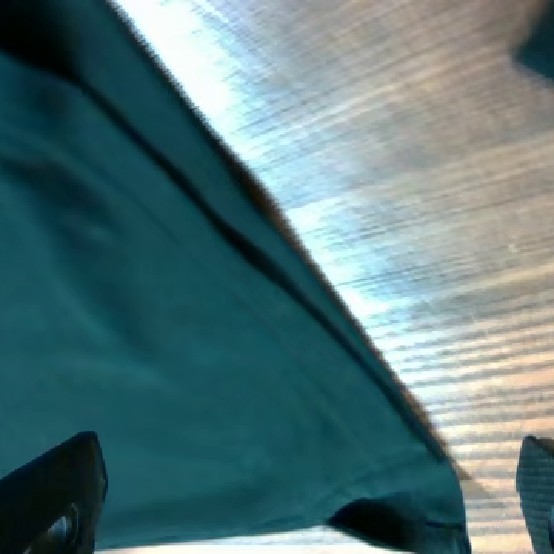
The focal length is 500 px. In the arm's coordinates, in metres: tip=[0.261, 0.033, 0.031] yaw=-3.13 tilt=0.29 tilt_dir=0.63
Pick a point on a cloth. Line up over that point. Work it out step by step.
Cloth: at (77, 293)
Going straight down, the gripper lands at: (361, 318)
Error right in the picture: about -0.089 m
Error up in the picture: about -0.008 m (measured in the arm's xy plane; from this camera angle, the point appears above the landing spot)
Picture right, in the arm's axes = (cos(yaw), sin(yaw)) = (cos(-3.13), sin(-3.13)) = (-1.000, -0.012)
Picture up, in the arm's axes = (-sin(yaw), cos(yaw)) = (0.012, -1.000)
Move = error right * picture right + error up * picture up = -0.089 * (-1.000, -0.012) + (-0.008) * (0.012, -1.000) = (0.089, 0.009) m
New position = tip + move = (0.261, 0.033) + (0.089, 0.009) = (0.350, 0.042) m
Length of the move = sqrt(0.089^2 + 0.009^2) = 0.089 m
Already lined up (within 0.02 m)? 0.089 >= 0.02, so no
